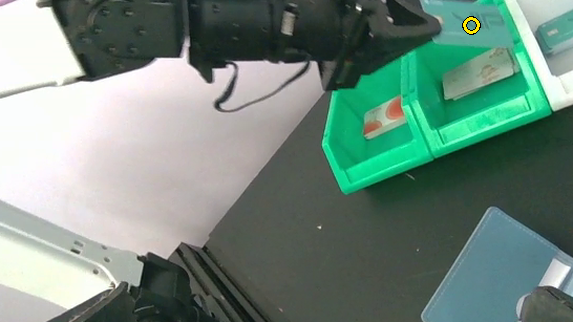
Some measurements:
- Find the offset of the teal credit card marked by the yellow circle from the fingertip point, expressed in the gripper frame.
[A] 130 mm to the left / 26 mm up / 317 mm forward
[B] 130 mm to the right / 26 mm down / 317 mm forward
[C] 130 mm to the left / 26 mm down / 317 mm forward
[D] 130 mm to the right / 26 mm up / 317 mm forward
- D
